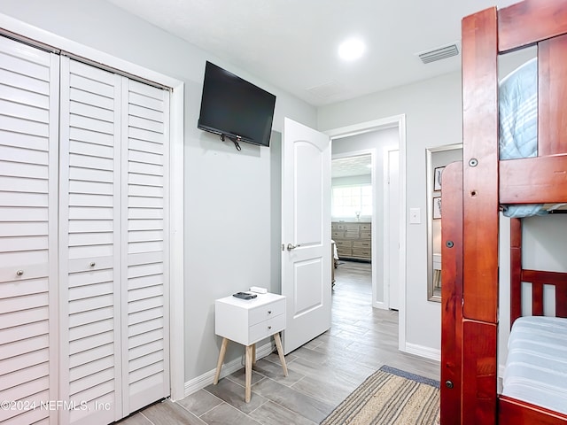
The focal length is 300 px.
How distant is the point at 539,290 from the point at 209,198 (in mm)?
2379

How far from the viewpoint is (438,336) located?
2537 mm

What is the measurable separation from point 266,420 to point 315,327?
1301mm

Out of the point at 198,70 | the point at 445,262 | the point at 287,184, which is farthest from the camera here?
the point at 287,184

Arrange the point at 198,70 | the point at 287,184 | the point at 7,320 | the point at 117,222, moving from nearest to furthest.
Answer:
the point at 7,320 → the point at 117,222 → the point at 198,70 → the point at 287,184

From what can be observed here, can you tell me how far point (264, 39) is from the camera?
2.06 metres

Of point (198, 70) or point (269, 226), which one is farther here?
point (269, 226)

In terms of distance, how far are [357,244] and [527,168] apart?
7553mm

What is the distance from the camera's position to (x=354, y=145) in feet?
14.0

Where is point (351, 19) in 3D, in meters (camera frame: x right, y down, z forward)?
(0.42, -1.18, 1.83)

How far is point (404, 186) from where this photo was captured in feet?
9.11

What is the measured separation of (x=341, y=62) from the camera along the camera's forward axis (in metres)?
2.36

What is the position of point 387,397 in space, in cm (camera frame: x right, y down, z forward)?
(69, 123, 198)

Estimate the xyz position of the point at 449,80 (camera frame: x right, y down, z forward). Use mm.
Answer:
(1405, -1121, 2527)

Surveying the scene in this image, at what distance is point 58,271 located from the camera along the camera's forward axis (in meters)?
1.53

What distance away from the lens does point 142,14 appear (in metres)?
1.78

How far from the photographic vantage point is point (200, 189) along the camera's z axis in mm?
2150

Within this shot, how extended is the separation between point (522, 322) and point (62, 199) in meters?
2.60

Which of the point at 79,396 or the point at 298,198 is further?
the point at 298,198

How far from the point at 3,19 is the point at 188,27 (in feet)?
3.03

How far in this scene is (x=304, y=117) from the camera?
3186 mm

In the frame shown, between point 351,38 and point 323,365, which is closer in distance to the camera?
point 351,38

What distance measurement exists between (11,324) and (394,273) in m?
3.76
